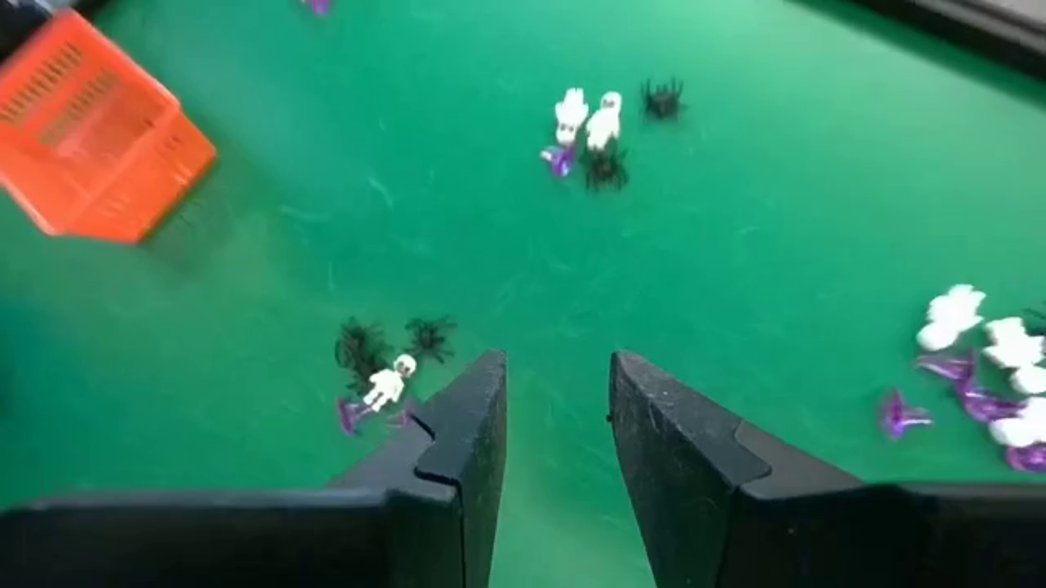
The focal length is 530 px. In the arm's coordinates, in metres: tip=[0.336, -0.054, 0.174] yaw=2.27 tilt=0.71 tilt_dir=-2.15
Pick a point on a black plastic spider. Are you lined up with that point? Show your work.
Black plastic spider: pixel (662, 105)
Spot straight below the gripper: (622, 431)
Offset right in the image ≈ 0.036 m
Offset up in the image ≈ 0.195 m
Image right, in the arm's axes = (cos(yaw), sin(yaw)) = (cos(2.27), sin(2.27)) = (-0.644, 0.765)
Image up, in the arm's axes = (-sin(yaw), cos(yaw)) = (-0.765, -0.644)
Move = offset right × image right + offset up × image up = 0.036 × (-0.644, 0.765) + 0.195 × (-0.765, -0.644) = (-0.172, -0.098) m
New position = tip + move = (0.336, -0.054) + (-0.172, -0.098) = (0.164, -0.152) m
Length of the move = √((-0.172)² + (-0.098)²) = 0.198 m
Lined up (within 0.02 m)? 0.198 ≥ 0.02, so no
